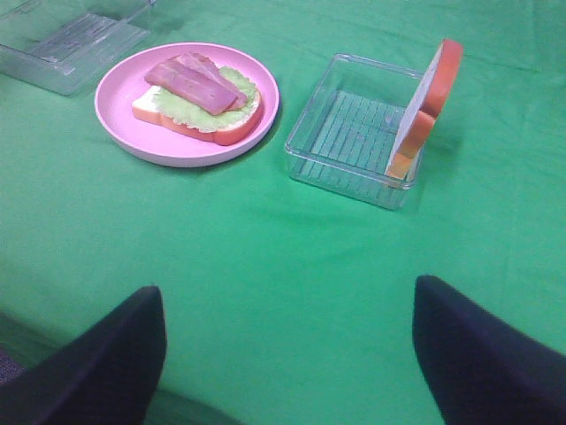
Operator: I want to know how far the spot at pixel (386, 164) is from the camera. (Unit: centimeters) Number only.
Robot: 49.0
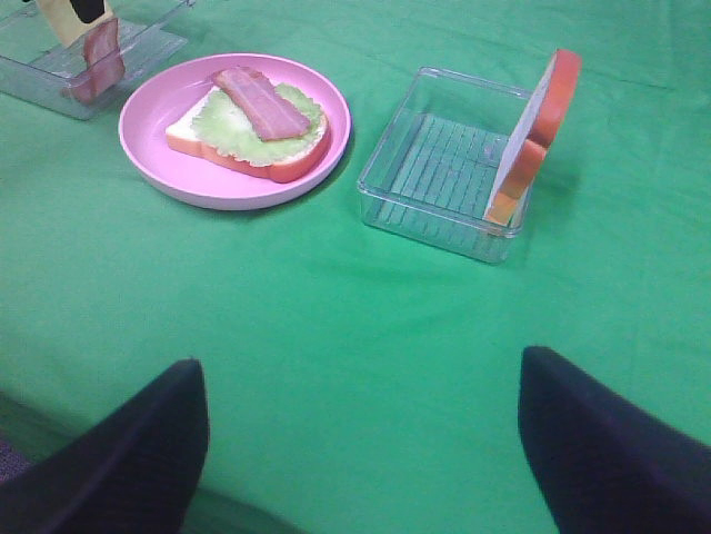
Operator: I want to know how far the spot at pixel (362, 275) is from the camera. (Unit: centimeters) Number only.
Robot: 43.6
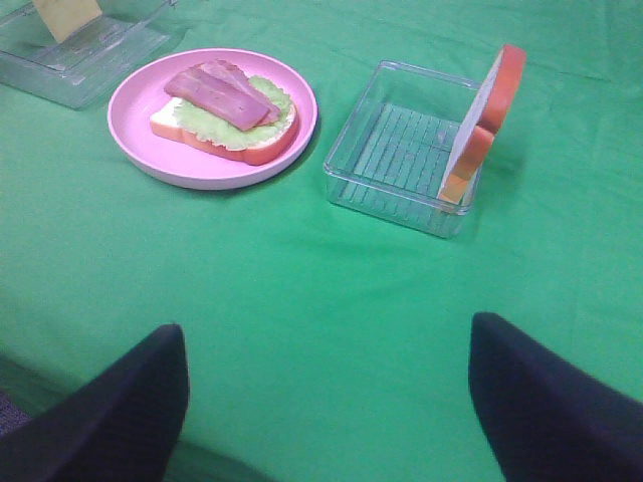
Operator: I want to know how far the spot at pixel (30, 468) is from the camera. (Unit: centimeters) Number only.
Robot: 6.4
